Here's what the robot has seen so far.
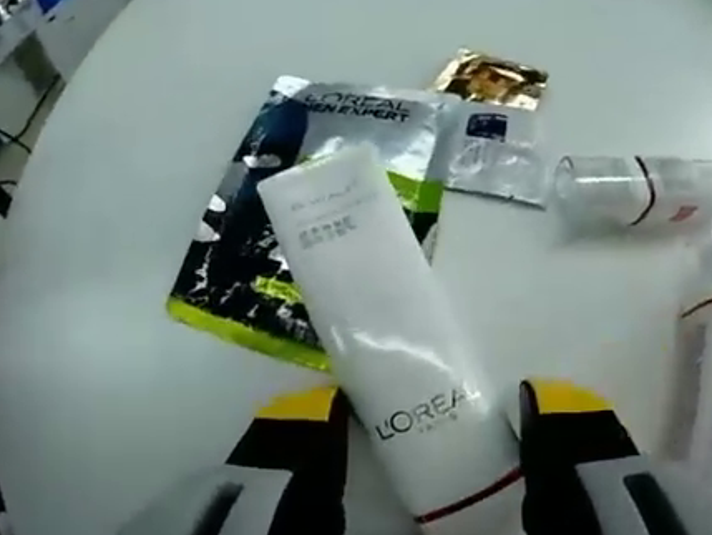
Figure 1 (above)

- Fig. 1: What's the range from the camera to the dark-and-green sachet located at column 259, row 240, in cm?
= 16.3
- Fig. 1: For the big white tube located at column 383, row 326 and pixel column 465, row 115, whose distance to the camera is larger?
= pixel column 465, row 115
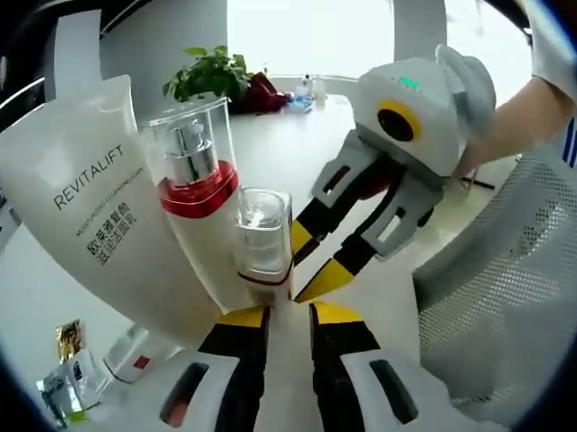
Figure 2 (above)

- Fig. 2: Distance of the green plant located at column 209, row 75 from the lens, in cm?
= 58.5
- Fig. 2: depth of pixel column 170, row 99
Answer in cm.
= 203.6
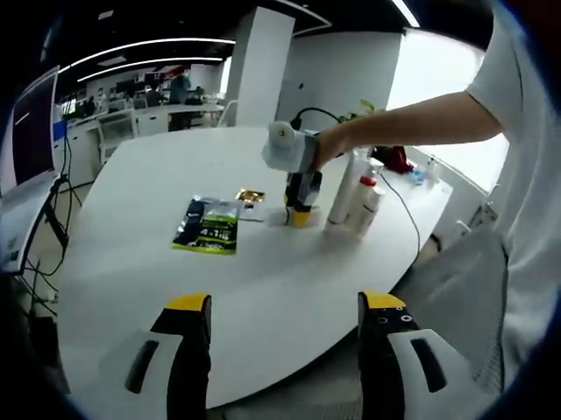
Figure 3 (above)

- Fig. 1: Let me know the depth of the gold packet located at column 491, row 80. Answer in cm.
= 18.4
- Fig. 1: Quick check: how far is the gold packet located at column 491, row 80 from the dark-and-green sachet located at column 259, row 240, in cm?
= 16.5
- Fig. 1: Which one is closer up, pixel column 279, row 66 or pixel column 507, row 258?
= pixel column 507, row 258
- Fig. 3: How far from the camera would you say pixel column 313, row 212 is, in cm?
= 40.1
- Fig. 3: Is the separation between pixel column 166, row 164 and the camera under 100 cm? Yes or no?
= yes
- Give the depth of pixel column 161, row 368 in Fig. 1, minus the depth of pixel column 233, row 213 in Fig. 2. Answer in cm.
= 5.3
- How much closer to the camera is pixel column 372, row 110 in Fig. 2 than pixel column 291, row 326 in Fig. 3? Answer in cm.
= 11.8
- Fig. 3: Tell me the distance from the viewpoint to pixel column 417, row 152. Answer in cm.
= 184.5
